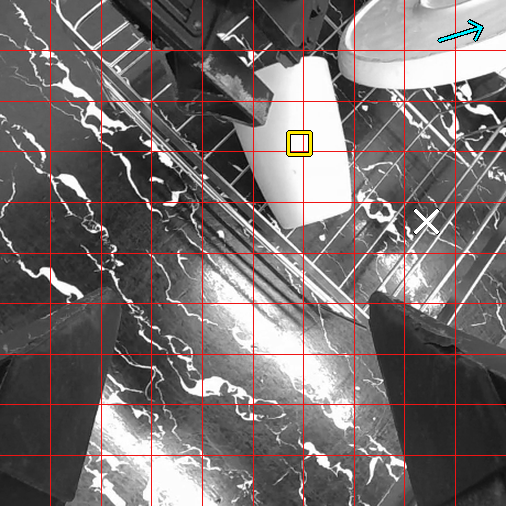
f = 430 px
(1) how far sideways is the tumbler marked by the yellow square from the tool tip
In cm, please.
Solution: 3.2 right
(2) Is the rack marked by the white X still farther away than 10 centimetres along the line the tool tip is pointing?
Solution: Yes
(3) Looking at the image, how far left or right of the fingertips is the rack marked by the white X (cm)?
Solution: 16.8 right
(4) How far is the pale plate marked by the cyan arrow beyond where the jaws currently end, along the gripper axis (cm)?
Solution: 15.9
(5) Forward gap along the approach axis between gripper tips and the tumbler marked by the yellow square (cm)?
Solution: 14.8
